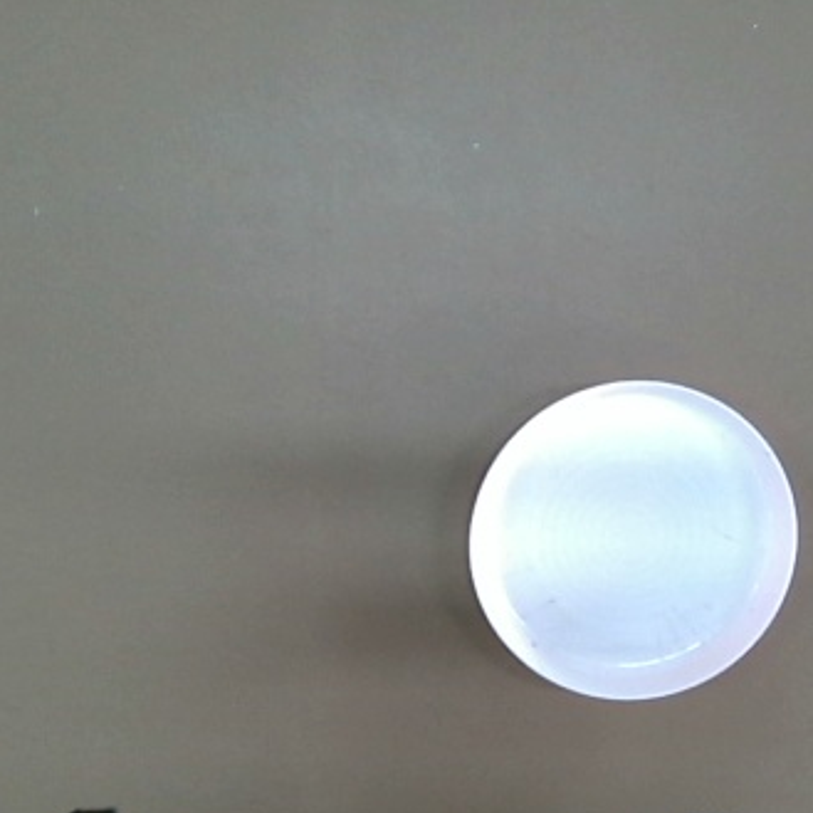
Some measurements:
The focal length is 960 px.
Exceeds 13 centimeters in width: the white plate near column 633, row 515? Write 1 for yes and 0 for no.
1
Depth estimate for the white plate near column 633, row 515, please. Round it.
55 centimeters
